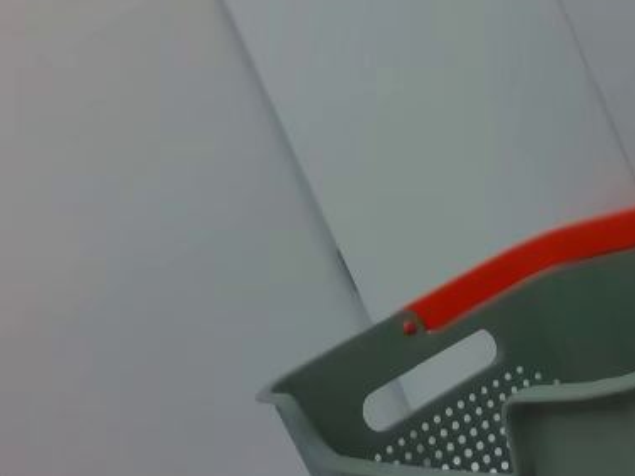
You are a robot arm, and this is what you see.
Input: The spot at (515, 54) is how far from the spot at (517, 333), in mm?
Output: 190
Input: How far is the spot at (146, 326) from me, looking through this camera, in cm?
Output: 92.9
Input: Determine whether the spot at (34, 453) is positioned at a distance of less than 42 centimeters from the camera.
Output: no
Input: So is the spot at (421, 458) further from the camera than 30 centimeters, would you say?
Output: yes
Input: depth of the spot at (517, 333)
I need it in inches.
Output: 27.3
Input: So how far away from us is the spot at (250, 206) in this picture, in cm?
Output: 97.7
